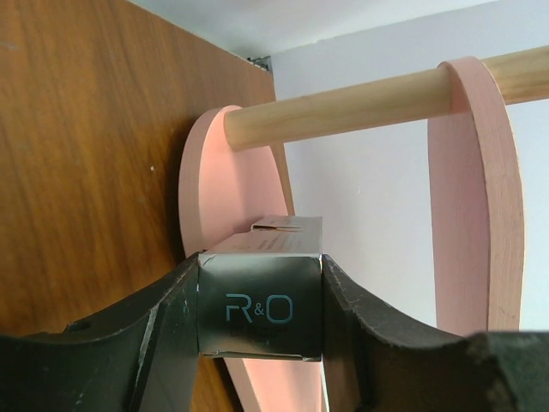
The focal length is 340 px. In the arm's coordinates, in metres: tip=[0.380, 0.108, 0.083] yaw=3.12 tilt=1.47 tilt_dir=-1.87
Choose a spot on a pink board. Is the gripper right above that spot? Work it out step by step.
Pink board: pixel (473, 162)
Going straight down, the gripper lands at: (118, 277)
Gap right in the picture ≈ 0.037 m
Gap up in the picture ≈ 0.054 m
Picture right, in the arm's axes = (cos(yaw), sin(yaw)) = (cos(3.12), sin(3.12)) = (-1.000, 0.022)
Picture up, in the arm's axes = (-sin(yaw), cos(yaw)) = (-0.022, -1.000)
Move = gap right × picture right + gap up × picture up = 0.037 × (-1.000, 0.022) + 0.054 × (-0.022, -1.000) = (-0.038, -0.053) m
New position = tip + move = (0.380, 0.108) + (-0.038, -0.053) = (0.342, 0.055) m
Length of the move = √((-0.038)² + (-0.053)²) = 0.065 m
Lined up (within 0.02 m)? 0.065 ≥ 0.02, so no
